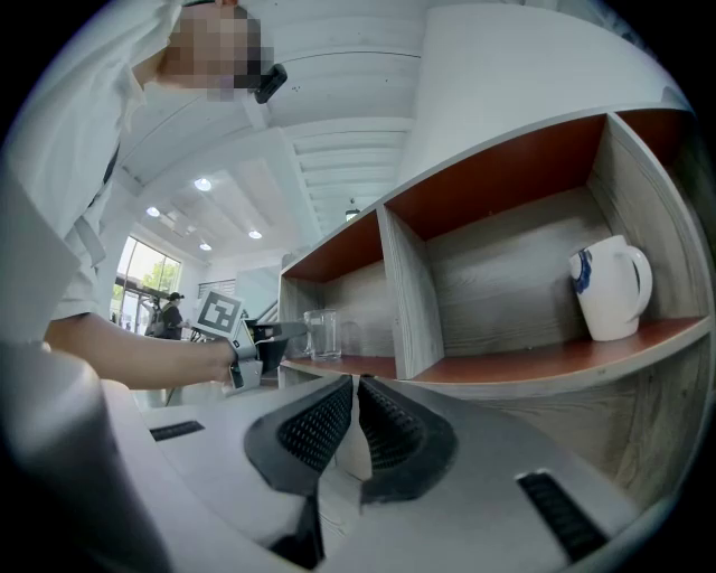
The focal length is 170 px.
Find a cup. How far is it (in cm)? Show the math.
Pixel: (319, 334)
Opposite edges: (309, 335), (339, 333)
Size in the image = sqrt((339 - 309)^2 + (335 - 333)^2) = 30 px
Actual size: about 6.2 cm
Distance from the camera = focal length * actual size / size in the image = 170 * 6.2 / 30 = 35.1 cm
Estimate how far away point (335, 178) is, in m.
1.83
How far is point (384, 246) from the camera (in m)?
0.19
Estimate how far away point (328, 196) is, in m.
2.11
